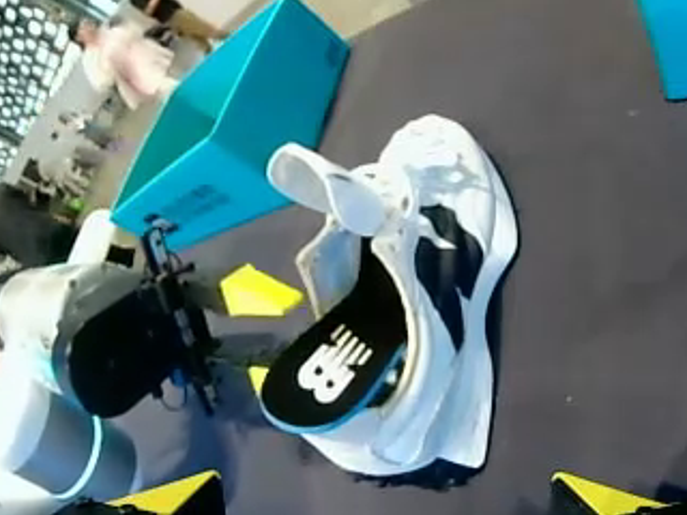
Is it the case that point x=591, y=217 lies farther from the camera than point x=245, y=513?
No.
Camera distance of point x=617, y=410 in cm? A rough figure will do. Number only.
22
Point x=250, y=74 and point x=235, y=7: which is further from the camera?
point x=235, y=7
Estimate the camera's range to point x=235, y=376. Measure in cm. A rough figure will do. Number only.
48
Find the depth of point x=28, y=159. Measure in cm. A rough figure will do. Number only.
574
